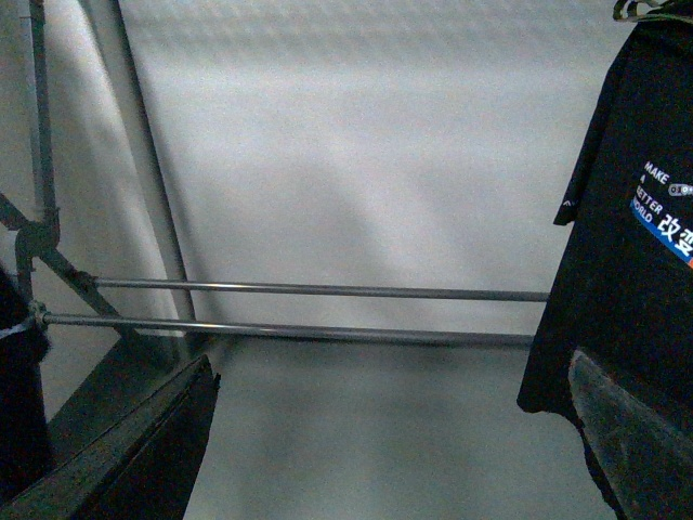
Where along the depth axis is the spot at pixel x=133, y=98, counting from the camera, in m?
1.178 metres, roughly.
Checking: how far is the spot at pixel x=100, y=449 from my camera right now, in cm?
The depth is 7.2 centimetres.
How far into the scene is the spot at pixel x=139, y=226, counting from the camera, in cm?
I'd estimate 133.3 centimetres.
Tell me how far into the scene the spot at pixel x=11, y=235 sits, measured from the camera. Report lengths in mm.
Maybe 896 millimetres.
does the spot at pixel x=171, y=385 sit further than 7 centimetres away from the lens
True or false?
True.
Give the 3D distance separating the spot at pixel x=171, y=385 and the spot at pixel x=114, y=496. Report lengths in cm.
~2.3 centimetres
